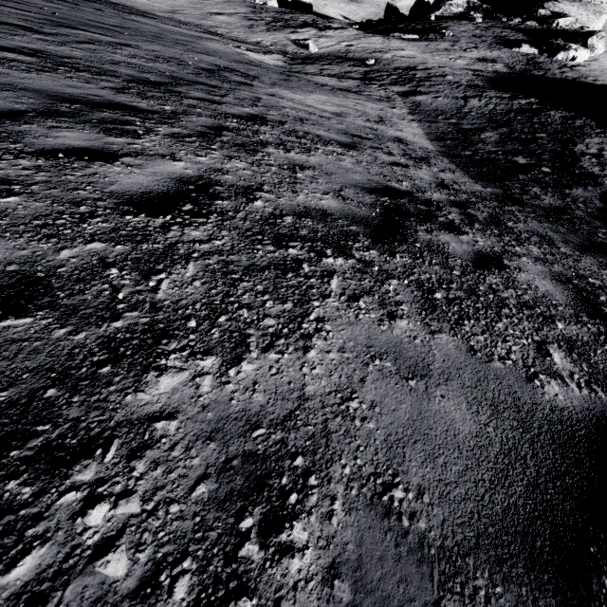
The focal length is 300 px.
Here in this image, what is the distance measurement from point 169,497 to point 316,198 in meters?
3.19

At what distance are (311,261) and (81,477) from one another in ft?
5.87

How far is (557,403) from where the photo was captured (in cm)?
173

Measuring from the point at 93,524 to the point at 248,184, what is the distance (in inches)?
120

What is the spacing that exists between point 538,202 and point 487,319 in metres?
7.30

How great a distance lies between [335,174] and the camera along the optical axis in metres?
4.54

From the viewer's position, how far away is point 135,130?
140 inches

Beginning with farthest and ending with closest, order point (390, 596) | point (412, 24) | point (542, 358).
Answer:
1. point (412, 24)
2. point (542, 358)
3. point (390, 596)

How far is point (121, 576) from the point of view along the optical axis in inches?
31.0

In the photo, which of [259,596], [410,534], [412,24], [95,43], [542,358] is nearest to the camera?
[259,596]

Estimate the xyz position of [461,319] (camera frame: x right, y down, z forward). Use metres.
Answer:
(1.14, 0.11, 2.19)

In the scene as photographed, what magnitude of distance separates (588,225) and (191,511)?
880 cm

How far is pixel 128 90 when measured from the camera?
4.96 m

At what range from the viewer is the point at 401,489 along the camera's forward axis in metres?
1.14

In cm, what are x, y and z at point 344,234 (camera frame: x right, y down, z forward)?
(39, -66, 290)

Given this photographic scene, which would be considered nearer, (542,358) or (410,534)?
(410,534)

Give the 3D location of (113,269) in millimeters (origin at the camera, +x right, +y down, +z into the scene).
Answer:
(-1024, -181, 1635)

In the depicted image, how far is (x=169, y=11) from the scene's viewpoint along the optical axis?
73.2 ft

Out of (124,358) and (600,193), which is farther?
(600,193)

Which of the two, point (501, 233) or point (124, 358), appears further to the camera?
point (501, 233)

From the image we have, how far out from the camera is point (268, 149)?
448 cm

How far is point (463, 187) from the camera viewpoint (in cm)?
686

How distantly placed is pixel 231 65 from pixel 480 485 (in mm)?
13821
